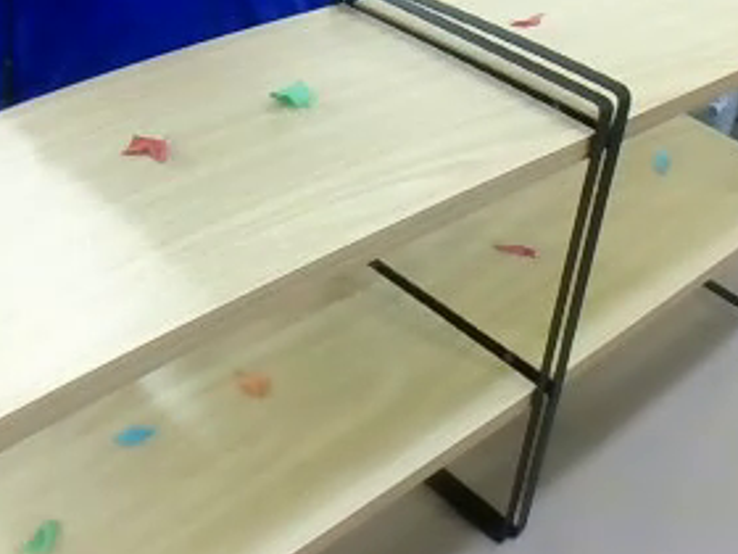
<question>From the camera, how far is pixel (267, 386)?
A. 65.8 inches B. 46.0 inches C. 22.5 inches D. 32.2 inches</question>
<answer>C.</answer>
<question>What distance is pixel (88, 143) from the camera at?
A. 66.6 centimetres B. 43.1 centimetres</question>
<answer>B.</answer>
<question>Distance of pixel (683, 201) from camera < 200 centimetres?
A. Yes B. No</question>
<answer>A.</answer>
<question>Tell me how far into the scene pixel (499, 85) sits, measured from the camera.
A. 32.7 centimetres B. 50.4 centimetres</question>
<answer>B.</answer>
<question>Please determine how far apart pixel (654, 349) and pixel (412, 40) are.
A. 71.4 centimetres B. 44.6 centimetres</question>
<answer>B.</answer>
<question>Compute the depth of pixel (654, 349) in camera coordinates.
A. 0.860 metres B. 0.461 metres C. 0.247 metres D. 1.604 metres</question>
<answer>A.</answer>
